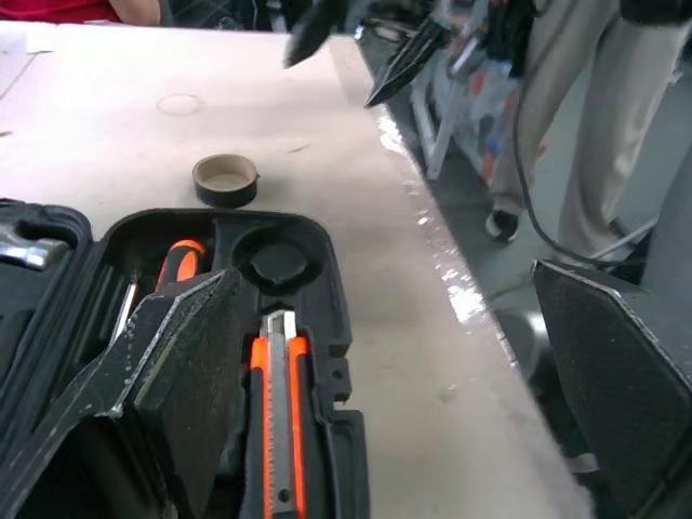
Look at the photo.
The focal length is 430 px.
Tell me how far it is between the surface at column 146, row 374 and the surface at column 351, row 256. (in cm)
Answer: 24.0 centimetres
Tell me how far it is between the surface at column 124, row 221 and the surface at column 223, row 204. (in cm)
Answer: 7.4 centimetres
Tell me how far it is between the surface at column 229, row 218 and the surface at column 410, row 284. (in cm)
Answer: 12.5 centimetres
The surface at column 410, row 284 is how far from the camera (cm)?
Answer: 28.6 centimetres
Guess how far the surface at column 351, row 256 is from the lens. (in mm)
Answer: 296 millimetres
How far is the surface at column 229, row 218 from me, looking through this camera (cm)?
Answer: 27.2 centimetres
